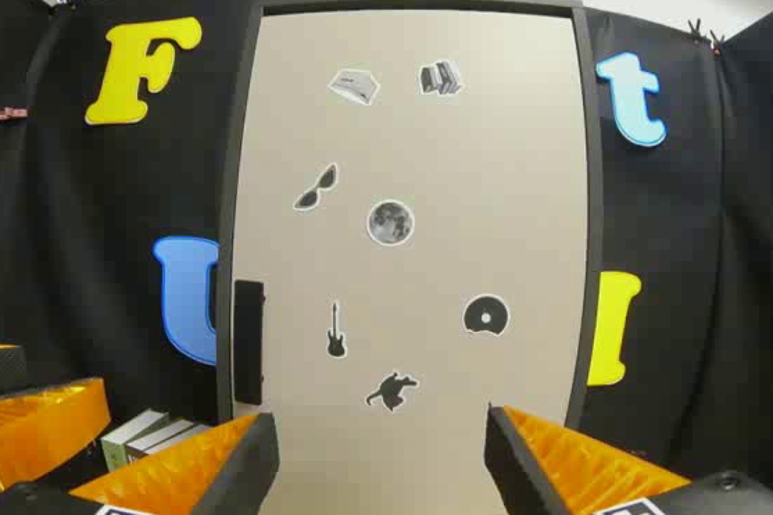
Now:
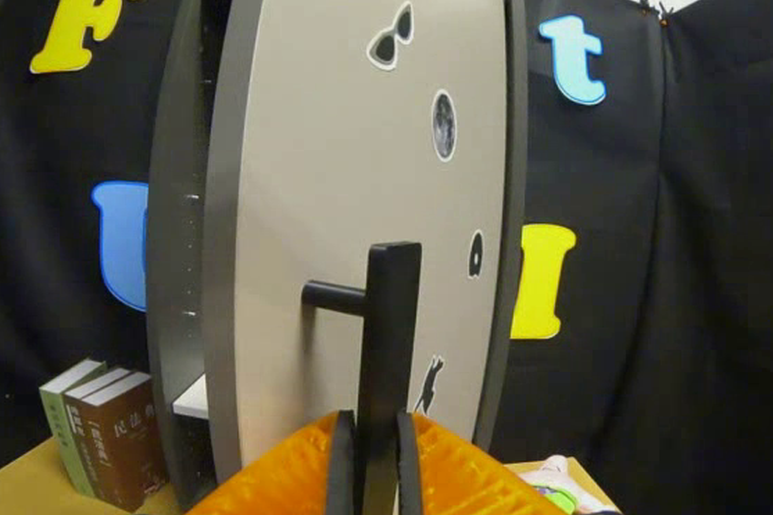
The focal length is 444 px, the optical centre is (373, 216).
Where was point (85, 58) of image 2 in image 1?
[141, 111]
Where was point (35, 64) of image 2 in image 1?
[90, 115]
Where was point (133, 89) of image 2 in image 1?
[191, 142]
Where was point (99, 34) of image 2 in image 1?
[153, 85]
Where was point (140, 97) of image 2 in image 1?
[194, 145]
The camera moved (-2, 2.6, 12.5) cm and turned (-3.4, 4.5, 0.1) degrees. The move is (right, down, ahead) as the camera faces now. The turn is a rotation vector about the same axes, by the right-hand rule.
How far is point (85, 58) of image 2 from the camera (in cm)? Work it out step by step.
Match in image 1: (141, 111)
Lens distortion: too large to triangulate
Estimated depth ~ 72.9 cm
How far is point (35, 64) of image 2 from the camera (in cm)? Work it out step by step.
Match in image 1: (90, 115)
Lens distortion: too large to triangulate
Estimated depth ~ 71.6 cm
